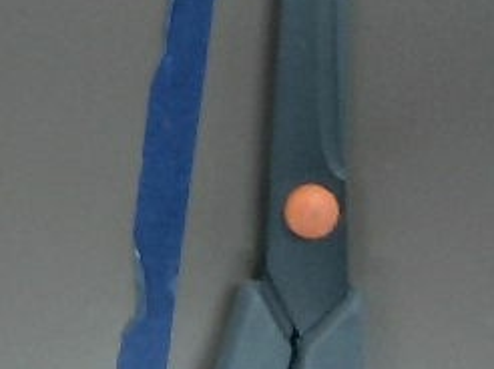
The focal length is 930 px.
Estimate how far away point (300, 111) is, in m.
0.174
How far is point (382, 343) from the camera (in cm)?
18.6
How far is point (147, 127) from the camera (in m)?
0.177
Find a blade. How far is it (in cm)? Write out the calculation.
Location: (306, 273)
Edge pixels: (279, 42), (343, 43)
Span in pixels = sqrt((343 - 279)^2 + (43 - 42)^2) = 64 px
True span ≈ 1.2 cm
Distance = focal length * true span / span in pixels = 930 * 1.2 / 64 = 17.4 cm
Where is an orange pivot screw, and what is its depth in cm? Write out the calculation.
Location: (310, 209)
Edge pixels: (291, 192), (331, 231)
Span in pixels = sqrt((331 - 291)^2 + (231 - 192)^2) = 56 px
True span ≈ 1.1 cm
Distance = focal length * true span / span in pixels = 930 * 1.1 / 56 = 18.3 cm
